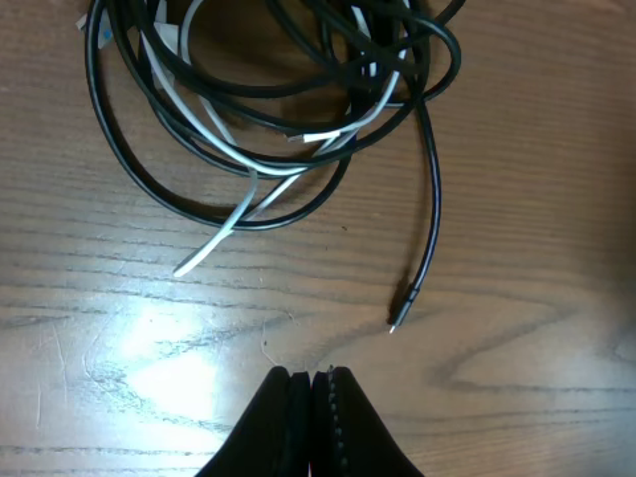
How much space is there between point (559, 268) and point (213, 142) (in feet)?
0.764

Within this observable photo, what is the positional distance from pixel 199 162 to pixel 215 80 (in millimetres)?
46

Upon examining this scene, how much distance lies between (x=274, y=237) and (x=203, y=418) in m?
0.107

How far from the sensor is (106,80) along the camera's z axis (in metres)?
0.176

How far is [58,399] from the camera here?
206 mm

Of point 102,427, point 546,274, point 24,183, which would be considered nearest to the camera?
point 24,183

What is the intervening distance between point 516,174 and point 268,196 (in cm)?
14.5

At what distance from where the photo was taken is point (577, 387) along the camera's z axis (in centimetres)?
31.5

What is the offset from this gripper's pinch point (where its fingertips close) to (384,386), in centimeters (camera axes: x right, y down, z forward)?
(4.3, 5.6, 16.7)

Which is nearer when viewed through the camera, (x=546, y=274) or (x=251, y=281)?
(x=251, y=281)

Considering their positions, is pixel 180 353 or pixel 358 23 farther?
pixel 180 353

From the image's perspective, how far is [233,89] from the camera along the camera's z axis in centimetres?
16.3

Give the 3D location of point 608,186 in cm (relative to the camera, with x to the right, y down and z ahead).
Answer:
(18.3, -3.3, 27.1)

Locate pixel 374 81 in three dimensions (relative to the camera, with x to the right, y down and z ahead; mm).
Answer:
(24, -68, 186)

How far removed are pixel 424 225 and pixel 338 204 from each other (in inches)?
2.09

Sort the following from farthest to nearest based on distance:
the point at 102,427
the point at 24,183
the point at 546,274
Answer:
the point at 546,274 → the point at 102,427 → the point at 24,183

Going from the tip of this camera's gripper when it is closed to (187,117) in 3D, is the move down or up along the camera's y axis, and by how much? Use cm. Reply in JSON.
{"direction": "up", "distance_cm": 7.9}

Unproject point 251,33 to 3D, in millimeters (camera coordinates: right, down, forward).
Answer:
(-29, -90, 188)

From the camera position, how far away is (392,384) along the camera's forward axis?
0.866 feet

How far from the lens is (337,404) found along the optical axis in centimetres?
7.5

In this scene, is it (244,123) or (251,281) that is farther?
(251,281)

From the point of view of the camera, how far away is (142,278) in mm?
202

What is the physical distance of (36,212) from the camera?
181 millimetres

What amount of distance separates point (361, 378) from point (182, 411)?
0.335 feet

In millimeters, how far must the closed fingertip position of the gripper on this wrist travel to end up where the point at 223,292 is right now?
129

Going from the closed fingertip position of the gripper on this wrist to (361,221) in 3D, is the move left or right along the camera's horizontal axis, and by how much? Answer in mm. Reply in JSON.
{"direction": "right", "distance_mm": 25}

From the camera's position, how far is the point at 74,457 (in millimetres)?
216
